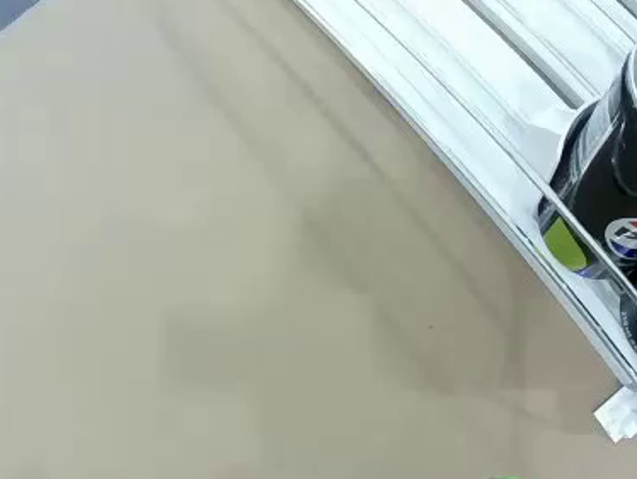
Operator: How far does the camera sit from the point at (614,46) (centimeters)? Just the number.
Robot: 28.3
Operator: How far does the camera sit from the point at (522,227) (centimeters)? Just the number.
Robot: 25.8
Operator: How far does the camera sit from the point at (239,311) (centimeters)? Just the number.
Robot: 27.3
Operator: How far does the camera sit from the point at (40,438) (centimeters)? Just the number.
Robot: 26.7
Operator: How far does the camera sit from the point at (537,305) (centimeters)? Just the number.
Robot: 25.8
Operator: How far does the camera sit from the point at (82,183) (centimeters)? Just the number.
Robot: 30.2
